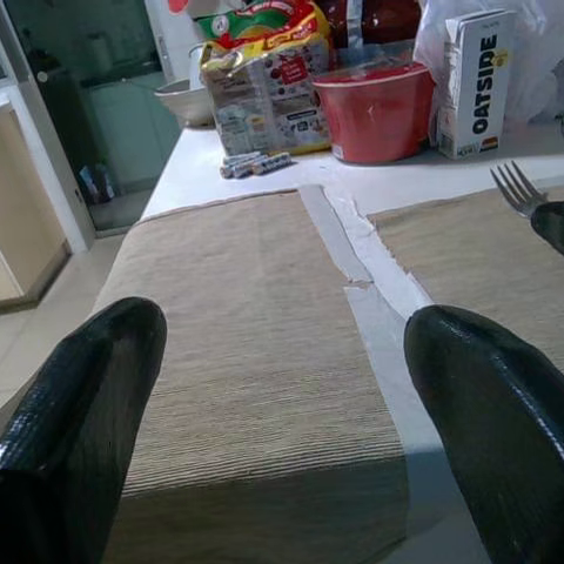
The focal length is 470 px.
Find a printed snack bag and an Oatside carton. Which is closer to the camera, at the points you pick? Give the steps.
Printed snack bag: pixel (259, 76), depth ≈ 52.4 cm
Oatside carton: pixel (481, 35), depth ≈ 38.8 cm
Compare the depths: 38.8 < 52.4
Answer: Oatside carton
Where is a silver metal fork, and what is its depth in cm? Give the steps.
Location: (517, 188)
Opposite edges: (505, 197), (527, 178)
Span in the image = sqrt((527 - 505)^2 + (197 - 178)^2) = 29 px
Actual span ≈ 2.1 cm
Depth = focal length * actual span / span in the image = 470 * 2.1 / 29 = 34.0 cm
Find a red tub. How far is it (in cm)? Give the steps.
Location: (376, 111)
Opposite edges: (326, 119), (429, 110)
Span in the image = sqrt((429 - 326)^2 + (119 - 110)^2) = 103 px
Actual span ≈ 9.9 cm
Depth = focal length * actual span / span in the image = 470 * 9.9 / 103 = 45.2 cm
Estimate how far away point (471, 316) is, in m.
0.087
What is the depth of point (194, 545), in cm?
21.3
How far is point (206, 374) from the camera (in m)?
0.253
